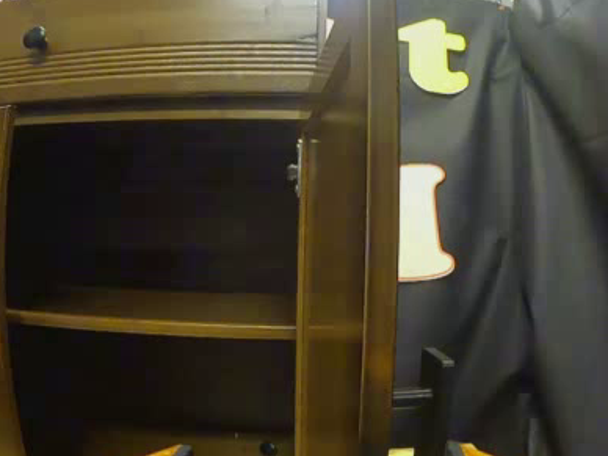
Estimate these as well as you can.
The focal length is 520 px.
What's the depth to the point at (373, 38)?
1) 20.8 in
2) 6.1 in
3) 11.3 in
2) 6.1 in
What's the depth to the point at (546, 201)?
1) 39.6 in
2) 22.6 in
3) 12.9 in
1) 39.6 in
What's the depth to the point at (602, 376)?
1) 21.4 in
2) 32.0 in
2) 32.0 in
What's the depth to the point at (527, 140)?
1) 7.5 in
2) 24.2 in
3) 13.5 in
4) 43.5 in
4) 43.5 in
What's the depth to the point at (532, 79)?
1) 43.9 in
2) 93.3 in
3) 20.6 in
1) 43.9 in
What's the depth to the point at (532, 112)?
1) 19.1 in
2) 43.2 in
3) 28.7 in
2) 43.2 in
